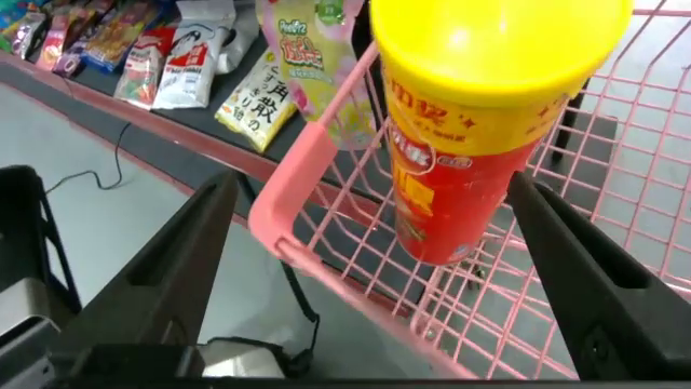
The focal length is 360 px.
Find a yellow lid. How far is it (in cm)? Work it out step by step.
Pixel: (492, 53)
Opposite edges: (382, 53), (608, 53)
Size in the image = 608 - 382 = 226 px
Actual size ≈ 5.5 cm
Depth = focal length × actual size / size in the image = 360 × 5.5 / 226 = 8.8 cm
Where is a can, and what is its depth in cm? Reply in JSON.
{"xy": [478, 95], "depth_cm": 8.9}
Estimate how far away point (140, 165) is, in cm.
127.6
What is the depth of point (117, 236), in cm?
122.5
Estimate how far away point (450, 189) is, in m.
0.14
